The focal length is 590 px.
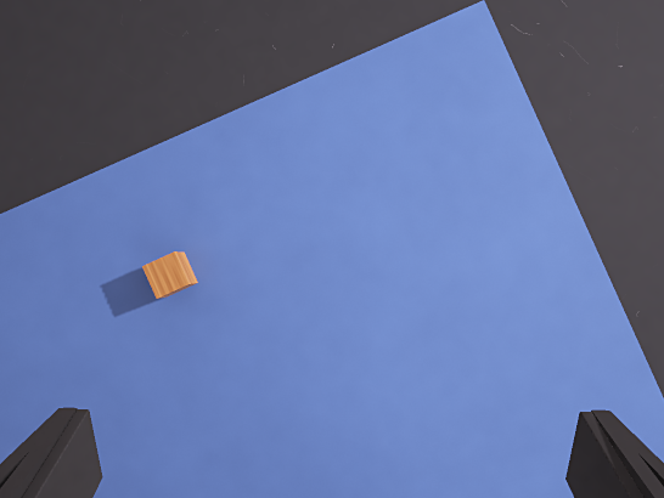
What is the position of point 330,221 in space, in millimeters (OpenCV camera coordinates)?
(-1, -18, 384)

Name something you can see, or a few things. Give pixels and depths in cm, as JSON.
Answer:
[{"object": "block", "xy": [169, 275], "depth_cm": 36.3}]

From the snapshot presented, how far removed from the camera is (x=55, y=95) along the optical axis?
39.1 cm

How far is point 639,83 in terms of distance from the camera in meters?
0.382

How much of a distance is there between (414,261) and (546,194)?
0.316ft

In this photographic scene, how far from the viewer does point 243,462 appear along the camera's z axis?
382 millimetres

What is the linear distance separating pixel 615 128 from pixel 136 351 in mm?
345

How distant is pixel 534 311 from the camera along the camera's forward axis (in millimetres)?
379

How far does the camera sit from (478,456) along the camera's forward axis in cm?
37.8

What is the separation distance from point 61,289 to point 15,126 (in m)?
0.112

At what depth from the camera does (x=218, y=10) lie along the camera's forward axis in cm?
39.0

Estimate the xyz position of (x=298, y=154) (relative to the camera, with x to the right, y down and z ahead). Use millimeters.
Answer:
(-22, -62, 385)

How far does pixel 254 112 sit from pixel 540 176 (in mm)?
191

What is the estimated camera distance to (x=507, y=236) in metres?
0.381

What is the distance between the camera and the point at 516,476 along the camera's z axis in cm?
37.7
